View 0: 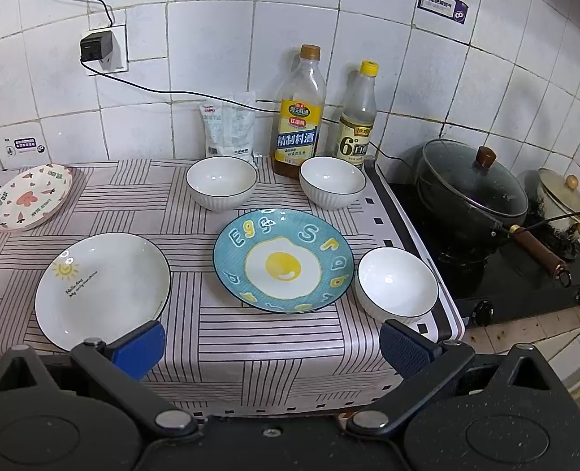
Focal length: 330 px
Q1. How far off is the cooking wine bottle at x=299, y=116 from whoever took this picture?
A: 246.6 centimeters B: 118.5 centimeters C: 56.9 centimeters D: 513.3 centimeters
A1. C

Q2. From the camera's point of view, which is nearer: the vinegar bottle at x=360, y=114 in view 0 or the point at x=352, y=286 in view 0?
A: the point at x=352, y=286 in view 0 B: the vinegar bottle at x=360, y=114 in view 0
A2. A

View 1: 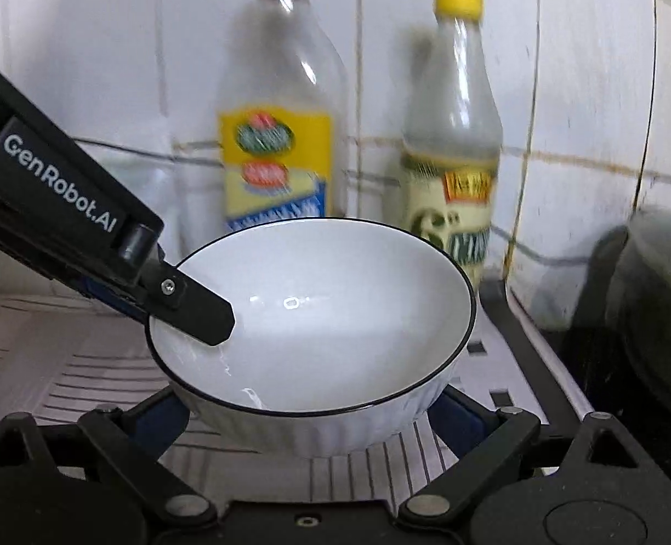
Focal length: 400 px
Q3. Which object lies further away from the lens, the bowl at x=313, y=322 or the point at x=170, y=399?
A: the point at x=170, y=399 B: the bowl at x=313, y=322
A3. B

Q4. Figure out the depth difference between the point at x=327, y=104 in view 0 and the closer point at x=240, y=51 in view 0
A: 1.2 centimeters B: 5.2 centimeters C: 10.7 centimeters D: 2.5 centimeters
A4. C

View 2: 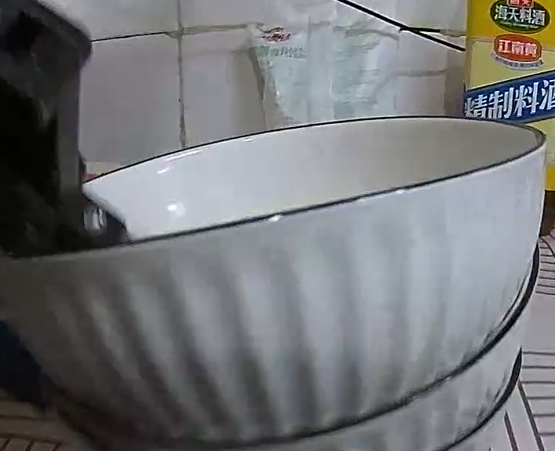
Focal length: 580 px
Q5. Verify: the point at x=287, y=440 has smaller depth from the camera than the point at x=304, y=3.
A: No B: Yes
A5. B

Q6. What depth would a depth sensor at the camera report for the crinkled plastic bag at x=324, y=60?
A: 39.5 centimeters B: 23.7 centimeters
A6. A

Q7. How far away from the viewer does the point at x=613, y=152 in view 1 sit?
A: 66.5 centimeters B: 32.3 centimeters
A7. B

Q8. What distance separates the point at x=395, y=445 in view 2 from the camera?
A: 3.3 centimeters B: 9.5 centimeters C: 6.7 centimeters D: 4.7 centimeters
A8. B

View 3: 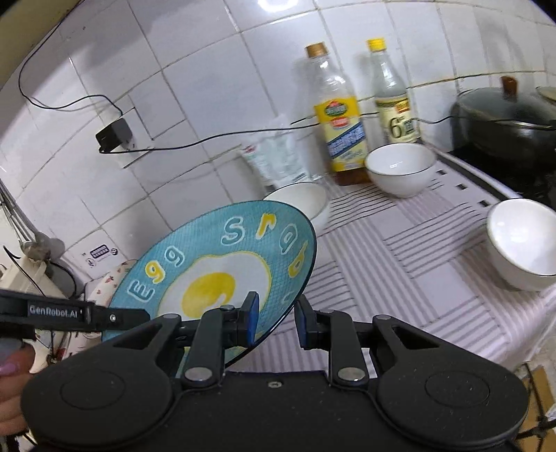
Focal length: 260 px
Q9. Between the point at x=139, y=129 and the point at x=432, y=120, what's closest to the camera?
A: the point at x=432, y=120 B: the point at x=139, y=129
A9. B

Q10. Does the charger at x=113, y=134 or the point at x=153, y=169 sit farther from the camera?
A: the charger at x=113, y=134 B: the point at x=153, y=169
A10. B

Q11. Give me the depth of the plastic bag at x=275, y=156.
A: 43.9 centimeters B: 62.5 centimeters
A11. A

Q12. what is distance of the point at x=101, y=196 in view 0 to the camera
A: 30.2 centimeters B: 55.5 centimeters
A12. B

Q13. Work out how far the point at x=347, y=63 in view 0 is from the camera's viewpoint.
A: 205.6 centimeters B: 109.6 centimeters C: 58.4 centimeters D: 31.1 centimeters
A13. C

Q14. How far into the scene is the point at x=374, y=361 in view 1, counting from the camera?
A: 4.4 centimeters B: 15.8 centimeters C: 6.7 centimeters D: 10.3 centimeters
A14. B

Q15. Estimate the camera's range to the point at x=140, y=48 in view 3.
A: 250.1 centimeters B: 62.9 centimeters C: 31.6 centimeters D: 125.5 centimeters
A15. C

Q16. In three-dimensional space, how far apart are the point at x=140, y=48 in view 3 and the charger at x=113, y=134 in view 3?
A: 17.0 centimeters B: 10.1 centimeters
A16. A

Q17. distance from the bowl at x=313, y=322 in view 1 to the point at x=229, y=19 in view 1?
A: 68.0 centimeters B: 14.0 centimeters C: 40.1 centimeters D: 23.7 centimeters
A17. D

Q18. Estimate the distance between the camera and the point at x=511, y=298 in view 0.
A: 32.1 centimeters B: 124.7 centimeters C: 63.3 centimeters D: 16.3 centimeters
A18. C

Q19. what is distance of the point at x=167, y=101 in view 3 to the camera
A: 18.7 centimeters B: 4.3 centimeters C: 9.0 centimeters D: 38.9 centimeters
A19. D

